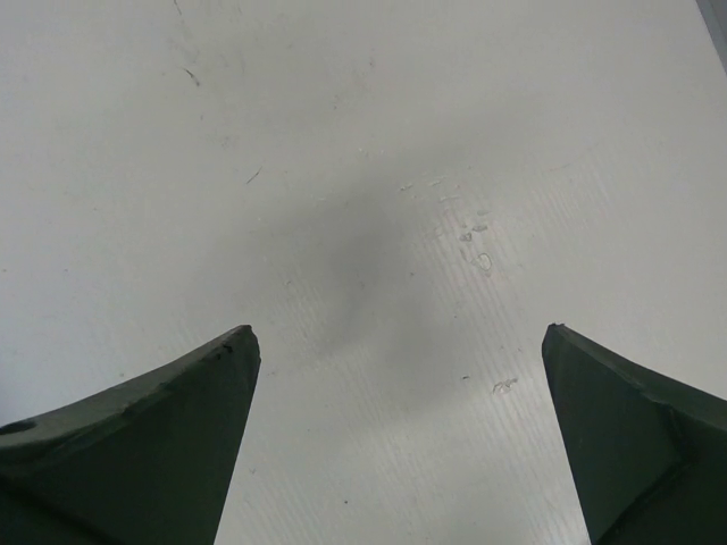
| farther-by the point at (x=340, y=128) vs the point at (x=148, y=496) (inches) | 8 |
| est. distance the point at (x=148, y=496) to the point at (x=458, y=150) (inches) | 10 |
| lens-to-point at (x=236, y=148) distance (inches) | 12 |
